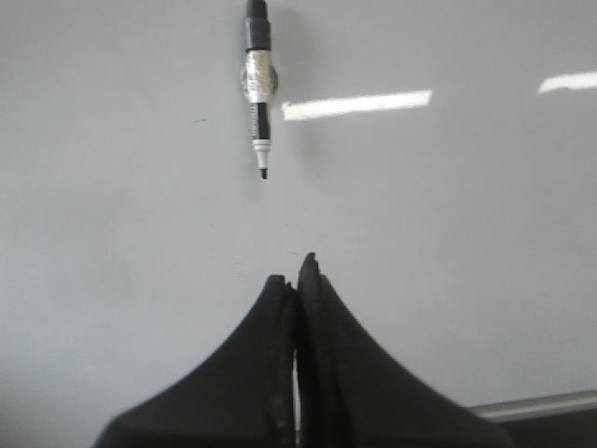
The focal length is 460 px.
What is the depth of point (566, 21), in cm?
38.3
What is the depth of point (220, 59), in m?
0.37
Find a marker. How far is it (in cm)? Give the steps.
Location: (259, 77)
Edge pixels: (244, 89), (275, 89)
Apparent size = 275 − 244 = 31 px
True size ≈ 2.4 cm
Depth = focal length × true size ÷ apparent size = 460 × 2.4 ÷ 31 = 35.6 cm
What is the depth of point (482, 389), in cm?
41.6
